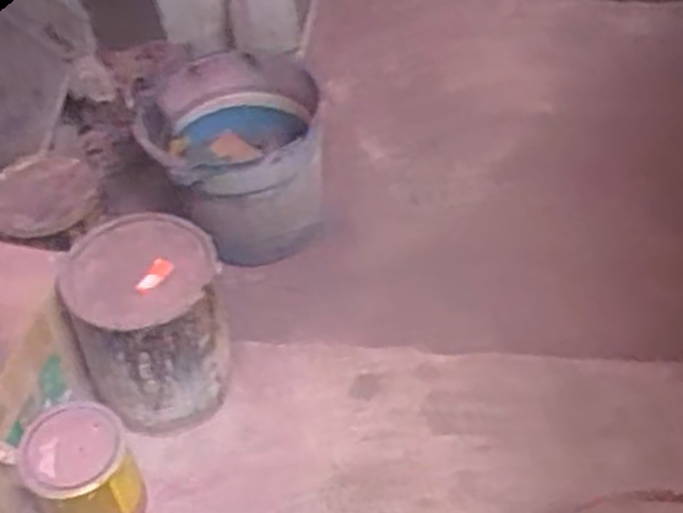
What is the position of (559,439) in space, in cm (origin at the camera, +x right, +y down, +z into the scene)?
(24.5, 20.5, 95.5)

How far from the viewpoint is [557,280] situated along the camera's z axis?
4.171ft

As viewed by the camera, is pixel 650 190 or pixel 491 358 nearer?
pixel 491 358

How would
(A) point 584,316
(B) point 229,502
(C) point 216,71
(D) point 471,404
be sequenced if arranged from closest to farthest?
(B) point 229,502, (D) point 471,404, (C) point 216,71, (A) point 584,316

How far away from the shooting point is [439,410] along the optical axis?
3.219 feet

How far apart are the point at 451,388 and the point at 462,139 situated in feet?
1.56

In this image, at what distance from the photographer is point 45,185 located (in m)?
1.04

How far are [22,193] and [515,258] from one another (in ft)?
2.28

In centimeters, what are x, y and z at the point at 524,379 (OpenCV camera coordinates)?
(21.7, 14.6, 101.2)

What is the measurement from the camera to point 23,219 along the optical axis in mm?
990

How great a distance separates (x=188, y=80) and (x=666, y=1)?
0.83m

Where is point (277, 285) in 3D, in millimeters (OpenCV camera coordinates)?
(-88, 40, 1170)

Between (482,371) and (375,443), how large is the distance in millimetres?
167

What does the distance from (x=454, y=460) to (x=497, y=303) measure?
1.100ft

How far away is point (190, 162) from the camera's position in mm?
1022

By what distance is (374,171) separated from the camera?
129.5cm

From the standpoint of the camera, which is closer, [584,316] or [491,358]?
[491,358]

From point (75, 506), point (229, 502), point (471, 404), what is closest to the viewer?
point (75, 506)

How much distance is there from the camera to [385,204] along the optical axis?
1.24 meters

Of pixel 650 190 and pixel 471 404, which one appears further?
pixel 650 190

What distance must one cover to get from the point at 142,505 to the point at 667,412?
1.938 ft

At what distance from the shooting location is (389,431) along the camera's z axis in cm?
95.6

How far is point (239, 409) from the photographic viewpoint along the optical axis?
95.4 centimetres
